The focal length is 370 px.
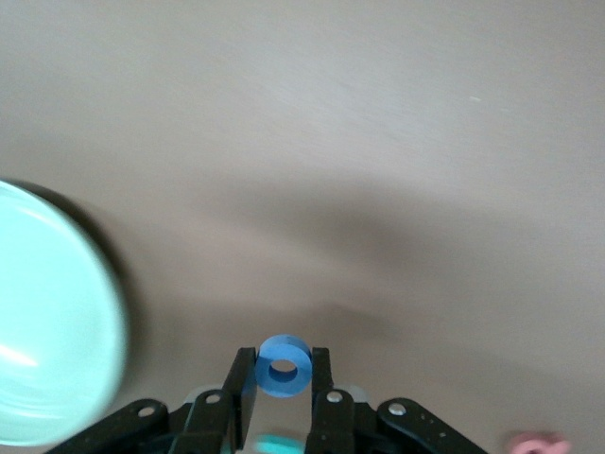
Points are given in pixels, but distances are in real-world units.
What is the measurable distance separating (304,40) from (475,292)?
0.186 m

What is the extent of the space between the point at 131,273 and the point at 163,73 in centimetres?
13.7

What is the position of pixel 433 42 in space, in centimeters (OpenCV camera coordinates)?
(7.2, -10.7, 20.5)

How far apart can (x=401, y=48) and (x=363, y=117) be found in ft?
0.141

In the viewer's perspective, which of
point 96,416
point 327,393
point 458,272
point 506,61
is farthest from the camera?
point 96,416

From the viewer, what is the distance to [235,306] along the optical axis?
0.254 metres

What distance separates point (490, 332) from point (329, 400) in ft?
0.537

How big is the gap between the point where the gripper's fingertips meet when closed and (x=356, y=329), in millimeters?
94

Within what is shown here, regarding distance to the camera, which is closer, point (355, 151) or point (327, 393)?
point (327, 393)

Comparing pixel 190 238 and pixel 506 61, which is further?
pixel 190 238

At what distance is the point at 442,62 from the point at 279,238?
14.3 cm

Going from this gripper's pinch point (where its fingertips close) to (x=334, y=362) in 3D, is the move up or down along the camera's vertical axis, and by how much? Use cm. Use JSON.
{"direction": "down", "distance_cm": 2.9}

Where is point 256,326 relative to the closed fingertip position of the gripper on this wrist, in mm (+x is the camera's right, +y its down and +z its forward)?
(-24, 4, 91)

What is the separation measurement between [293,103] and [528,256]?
0.171 meters

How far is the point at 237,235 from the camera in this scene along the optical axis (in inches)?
9.61

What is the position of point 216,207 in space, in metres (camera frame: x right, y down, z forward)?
(-0.059, -0.016, 0.242)

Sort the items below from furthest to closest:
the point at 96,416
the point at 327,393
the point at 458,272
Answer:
the point at 96,416 → the point at 458,272 → the point at 327,393

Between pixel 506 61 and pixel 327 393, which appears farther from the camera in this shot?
pixel 506 61

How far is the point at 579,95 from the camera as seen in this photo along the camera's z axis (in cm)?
20.1

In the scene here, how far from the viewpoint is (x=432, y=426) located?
10.1 centimetres

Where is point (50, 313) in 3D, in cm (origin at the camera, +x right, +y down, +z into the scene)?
(-18.8, 6.1, 26.8)

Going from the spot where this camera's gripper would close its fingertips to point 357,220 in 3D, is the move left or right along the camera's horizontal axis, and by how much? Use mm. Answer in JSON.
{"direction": "right", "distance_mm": 43}

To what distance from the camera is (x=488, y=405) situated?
24.5cm

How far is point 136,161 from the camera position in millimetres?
243

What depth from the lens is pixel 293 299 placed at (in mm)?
248

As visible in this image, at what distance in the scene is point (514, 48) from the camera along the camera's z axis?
0.201 metres

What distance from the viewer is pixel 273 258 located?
244 millimetres
